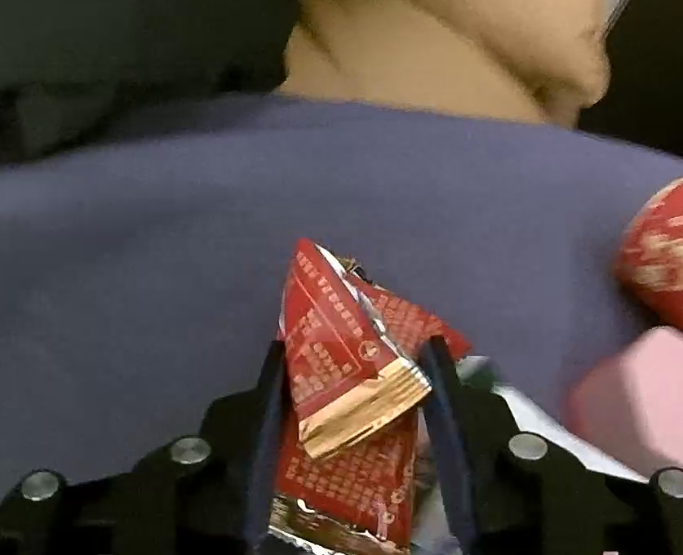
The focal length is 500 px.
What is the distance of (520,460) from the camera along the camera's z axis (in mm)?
74

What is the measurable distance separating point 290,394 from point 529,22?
348 mm

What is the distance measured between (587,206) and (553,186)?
2.3 centimetres

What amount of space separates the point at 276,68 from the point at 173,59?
6.5 centimetres

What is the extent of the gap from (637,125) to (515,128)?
46.0cm

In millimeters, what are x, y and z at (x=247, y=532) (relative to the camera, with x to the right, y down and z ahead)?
(-14, 38, 67)

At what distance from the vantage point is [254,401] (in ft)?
0.315

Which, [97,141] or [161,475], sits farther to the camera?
[97,141]

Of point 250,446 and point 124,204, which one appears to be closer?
point 250,446

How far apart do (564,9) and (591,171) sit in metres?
0.154

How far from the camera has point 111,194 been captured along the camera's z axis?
0.172 meters

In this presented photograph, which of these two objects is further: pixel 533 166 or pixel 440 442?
pixel 533 166

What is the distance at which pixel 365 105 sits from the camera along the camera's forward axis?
0.243 m

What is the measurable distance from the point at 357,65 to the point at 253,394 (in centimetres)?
30.4

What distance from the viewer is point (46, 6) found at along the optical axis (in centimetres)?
14.9

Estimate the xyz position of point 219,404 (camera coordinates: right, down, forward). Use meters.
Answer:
(-0.024, 0.025, 0.095)

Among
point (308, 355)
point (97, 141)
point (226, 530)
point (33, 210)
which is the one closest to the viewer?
point (226, 530)

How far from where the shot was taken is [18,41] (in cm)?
14.6

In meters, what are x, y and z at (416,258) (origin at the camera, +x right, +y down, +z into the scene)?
(0.030, -0.007, 0.197)

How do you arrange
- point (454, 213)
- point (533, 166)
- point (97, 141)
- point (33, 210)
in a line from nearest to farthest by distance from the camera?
1. point (33, 210)
2. point (97, 141)
3. point (454, 213)
4. point (533, 166)

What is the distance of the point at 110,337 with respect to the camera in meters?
0.144

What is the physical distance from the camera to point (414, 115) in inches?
9.70

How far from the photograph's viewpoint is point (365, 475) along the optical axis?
10.4 centimetres
